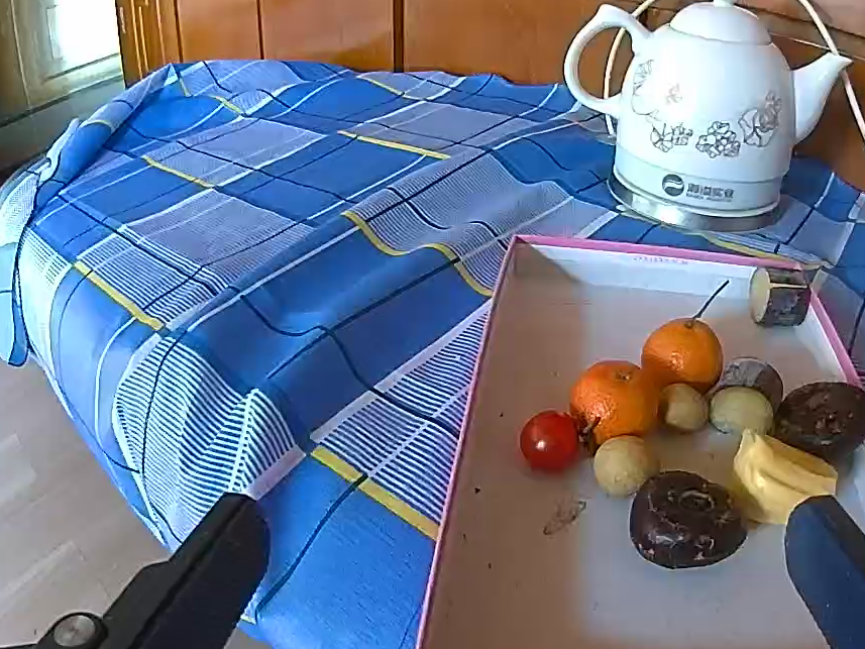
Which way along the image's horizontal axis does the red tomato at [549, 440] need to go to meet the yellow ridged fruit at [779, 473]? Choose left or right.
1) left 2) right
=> 2) right
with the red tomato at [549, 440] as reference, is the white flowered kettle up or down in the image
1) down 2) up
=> 2) up
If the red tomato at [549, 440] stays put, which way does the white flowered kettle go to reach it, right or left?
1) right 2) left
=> 2) left
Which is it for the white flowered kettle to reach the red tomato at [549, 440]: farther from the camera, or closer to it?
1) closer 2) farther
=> 1) closer
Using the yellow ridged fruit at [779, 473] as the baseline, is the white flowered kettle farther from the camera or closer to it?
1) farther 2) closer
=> 1) farther
